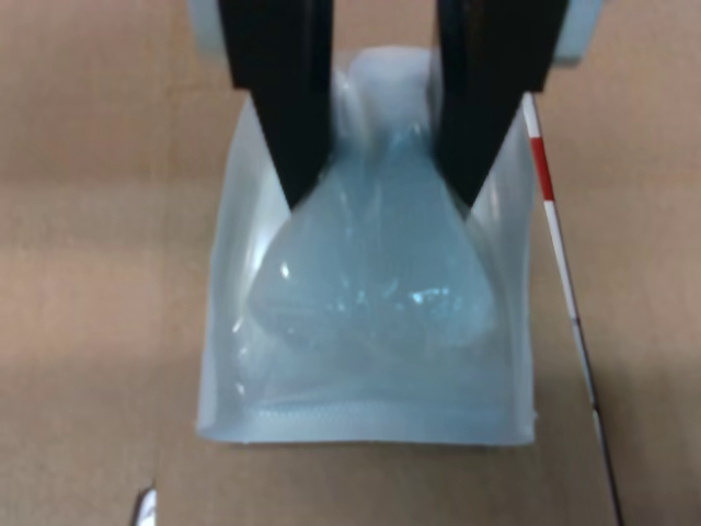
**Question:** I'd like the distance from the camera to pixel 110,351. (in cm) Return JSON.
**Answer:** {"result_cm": 12.4}

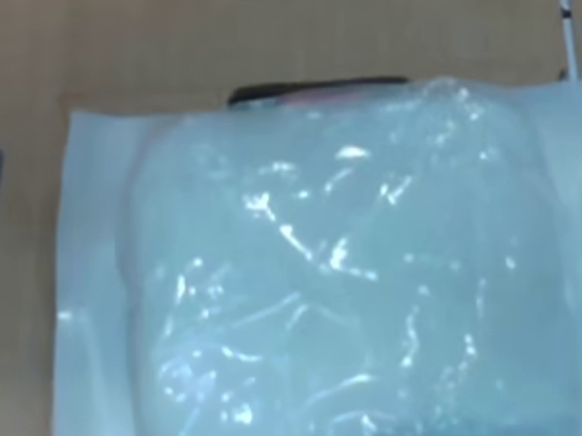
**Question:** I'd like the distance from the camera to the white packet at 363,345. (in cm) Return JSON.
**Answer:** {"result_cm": 13.2}

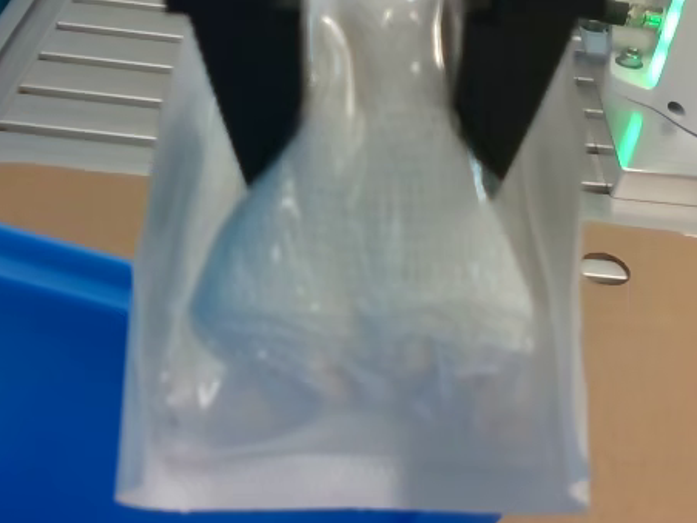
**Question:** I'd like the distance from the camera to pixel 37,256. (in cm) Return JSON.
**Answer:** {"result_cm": 23.5}

